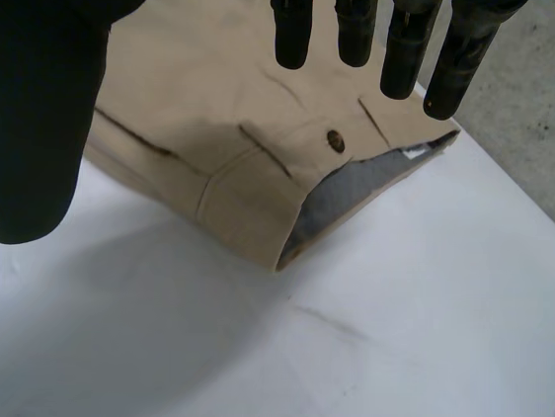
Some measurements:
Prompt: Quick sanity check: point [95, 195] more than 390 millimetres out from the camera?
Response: no

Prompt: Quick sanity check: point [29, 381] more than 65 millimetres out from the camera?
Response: yes

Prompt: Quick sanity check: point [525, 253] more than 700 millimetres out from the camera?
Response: no

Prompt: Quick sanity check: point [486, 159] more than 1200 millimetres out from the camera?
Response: no

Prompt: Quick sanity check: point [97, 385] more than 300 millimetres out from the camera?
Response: no

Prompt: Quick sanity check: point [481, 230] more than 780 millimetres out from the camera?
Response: no

